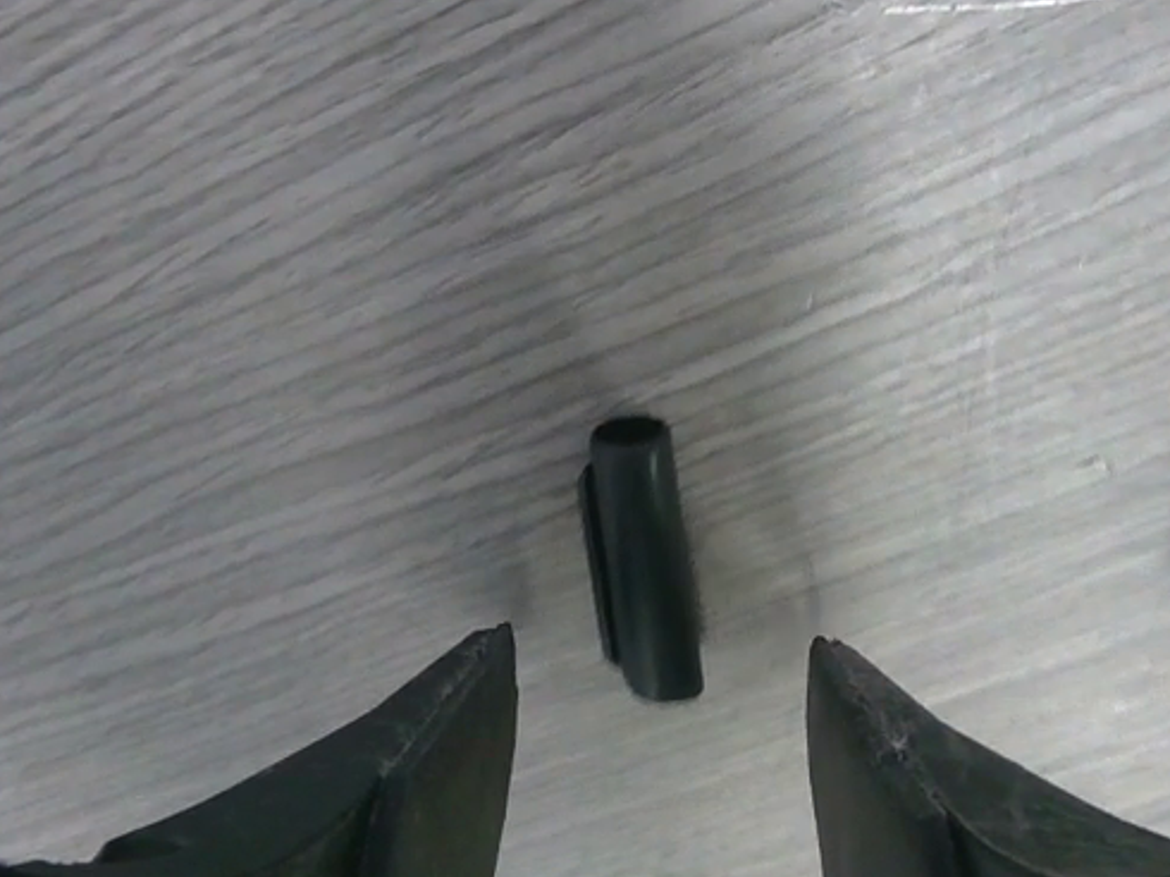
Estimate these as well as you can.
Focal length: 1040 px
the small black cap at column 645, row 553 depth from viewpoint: 0.14 m.
